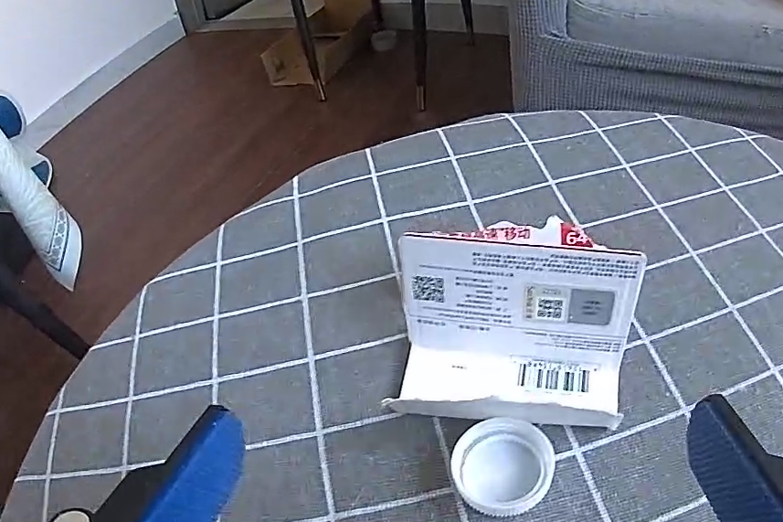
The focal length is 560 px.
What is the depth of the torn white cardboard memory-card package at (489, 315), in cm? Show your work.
Actual size ≈ 7.6 cm
Opposite edges: (404, 308), (630, 328)
Size in the image = sqrt((630 - 404)^2 + (328 - 308)^2) = 227 px
Depth = focal length * actual size / size in the image = 560 * 7.6 / 227 = 18.7 cm
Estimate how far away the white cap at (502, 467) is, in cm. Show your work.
Actual size ≈ 3.2 cm
Opposite edges: (450, 467), (554, 467)
Size in the image = 554 - 450 = 104 px
Depth = focal length * actual size / size in the image = 560 * 3.2 / 104 = 17.2 cm
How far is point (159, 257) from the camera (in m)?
1.052
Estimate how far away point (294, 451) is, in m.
0.177
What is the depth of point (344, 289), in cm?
22.9
